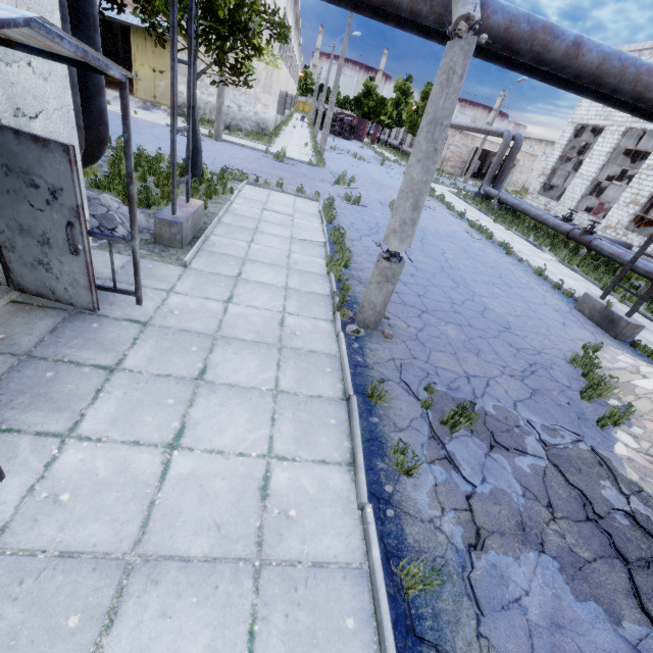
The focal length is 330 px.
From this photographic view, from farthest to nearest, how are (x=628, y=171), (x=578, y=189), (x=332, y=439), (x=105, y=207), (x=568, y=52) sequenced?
1. (x=628, y=171)
2. (x=578, y=189)
3. (x=105, y=207)
4. (x=568, y=52)
5. (x=332, y=439)

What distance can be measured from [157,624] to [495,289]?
35.2 feet

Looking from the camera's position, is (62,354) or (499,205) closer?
(62,354)

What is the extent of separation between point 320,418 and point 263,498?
125cm

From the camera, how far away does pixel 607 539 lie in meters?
3.86

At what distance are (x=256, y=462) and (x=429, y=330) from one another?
4724mm

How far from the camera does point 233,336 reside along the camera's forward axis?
5160 millimetres

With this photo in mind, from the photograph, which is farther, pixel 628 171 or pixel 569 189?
pixel 628 171

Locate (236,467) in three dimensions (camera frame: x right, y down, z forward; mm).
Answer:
(-949, 1485, 3432)

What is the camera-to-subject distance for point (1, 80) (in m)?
3.85

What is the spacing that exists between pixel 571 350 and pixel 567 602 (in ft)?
20.9

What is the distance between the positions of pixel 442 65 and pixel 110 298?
6.03 metres

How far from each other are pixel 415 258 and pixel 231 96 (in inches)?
842

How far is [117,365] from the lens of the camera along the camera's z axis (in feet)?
13.5

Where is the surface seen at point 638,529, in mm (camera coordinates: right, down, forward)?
(3912, 2542, 4098)

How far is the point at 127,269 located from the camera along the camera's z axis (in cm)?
593

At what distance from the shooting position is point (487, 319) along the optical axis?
8.15 m

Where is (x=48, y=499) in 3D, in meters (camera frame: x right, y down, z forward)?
(-2.38, 1.48, 2.79)

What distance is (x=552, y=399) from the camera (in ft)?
19.3

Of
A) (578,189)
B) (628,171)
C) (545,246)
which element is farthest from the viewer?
(628,171)

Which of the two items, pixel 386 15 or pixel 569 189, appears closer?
pixel 386 15

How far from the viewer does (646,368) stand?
7020mm

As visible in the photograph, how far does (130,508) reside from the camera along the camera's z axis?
288 cm
